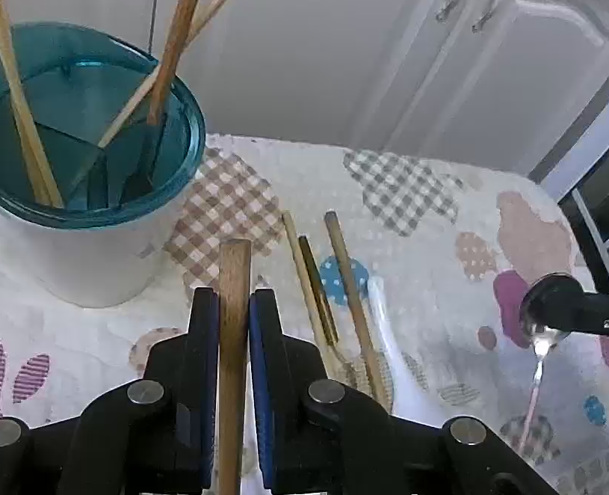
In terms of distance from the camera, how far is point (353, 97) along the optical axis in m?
0.737

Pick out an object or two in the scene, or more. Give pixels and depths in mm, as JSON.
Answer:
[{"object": "spoon", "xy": [544, 338], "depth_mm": 233}, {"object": "holder", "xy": [80, 155], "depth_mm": 222}]

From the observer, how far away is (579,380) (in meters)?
0.364

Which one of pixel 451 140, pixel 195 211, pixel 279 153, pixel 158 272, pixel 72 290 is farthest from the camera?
pixel 451 140

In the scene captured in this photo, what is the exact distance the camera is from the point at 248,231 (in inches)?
13.30

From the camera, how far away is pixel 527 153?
0.966 meters

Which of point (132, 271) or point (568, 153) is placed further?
point (568, 153)

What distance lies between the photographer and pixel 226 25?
22.63 inches

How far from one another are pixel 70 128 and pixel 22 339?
0.439 ft

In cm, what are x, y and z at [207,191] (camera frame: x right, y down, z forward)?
(-7.4, -4.3, 34.4)

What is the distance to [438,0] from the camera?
589 millimetres

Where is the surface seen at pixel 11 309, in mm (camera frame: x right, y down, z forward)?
(-182, 44, 247)

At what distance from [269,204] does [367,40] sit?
41.2 centimetres

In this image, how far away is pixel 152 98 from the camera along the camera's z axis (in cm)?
22.4

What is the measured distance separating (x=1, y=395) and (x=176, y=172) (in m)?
0.172

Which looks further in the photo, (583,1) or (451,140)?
(451,140)

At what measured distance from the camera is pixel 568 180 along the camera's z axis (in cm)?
96.9

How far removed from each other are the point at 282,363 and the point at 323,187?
0.990 ft
